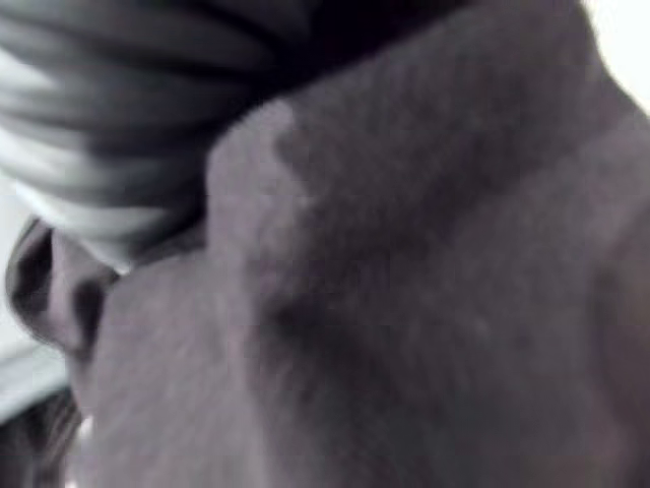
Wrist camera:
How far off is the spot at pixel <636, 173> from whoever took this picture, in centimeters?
7.3

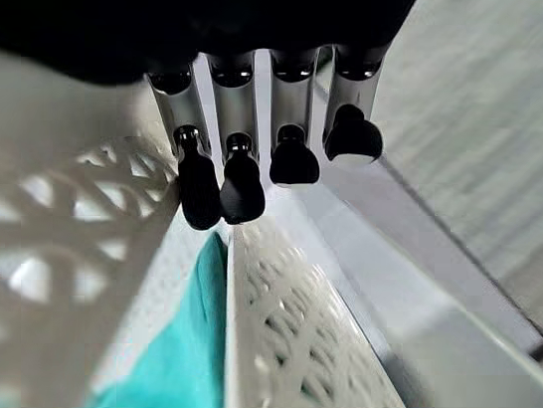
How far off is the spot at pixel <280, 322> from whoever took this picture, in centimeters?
9.3

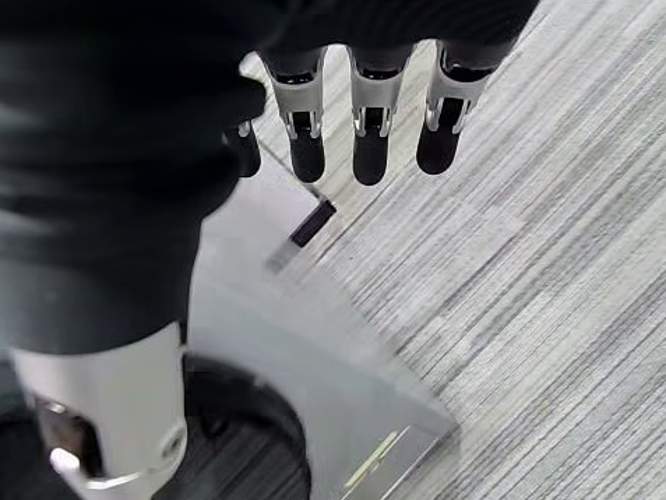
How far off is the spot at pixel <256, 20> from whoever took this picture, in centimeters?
5.3

